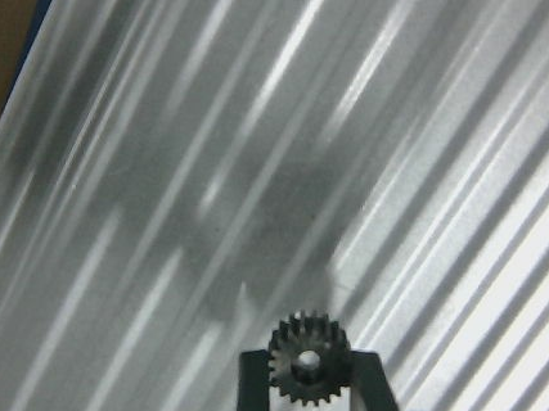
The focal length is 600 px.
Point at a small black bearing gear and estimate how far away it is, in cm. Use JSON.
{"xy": [309, 348], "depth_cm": 14.4}
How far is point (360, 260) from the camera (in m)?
0.166
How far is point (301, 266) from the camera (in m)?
0.167
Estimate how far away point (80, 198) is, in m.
0.164
